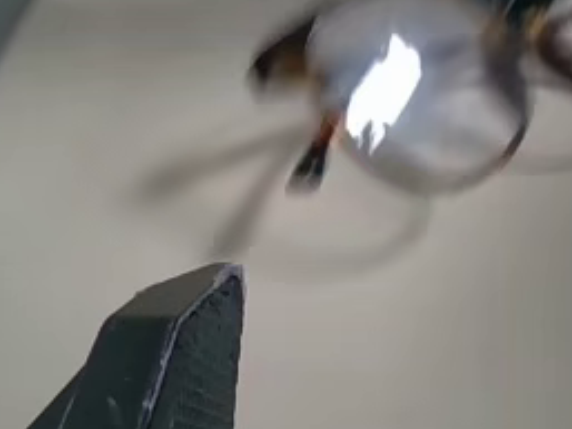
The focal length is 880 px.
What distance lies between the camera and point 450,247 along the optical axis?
19.5 cm

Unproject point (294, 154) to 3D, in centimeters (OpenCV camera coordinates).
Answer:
(0.3, -1.4, 21.1)

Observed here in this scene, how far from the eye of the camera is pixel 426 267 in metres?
0.191

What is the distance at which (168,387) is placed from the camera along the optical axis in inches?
2.90

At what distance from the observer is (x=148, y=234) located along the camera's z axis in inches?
7.48

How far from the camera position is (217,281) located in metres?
0.097

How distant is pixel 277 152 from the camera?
8.31 inches

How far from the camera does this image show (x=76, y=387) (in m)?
0.074

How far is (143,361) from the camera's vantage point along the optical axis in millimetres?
75

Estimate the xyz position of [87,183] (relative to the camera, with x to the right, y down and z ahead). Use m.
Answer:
(-0.043, -0.007, 0.199)

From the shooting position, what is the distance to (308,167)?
7.91 inches
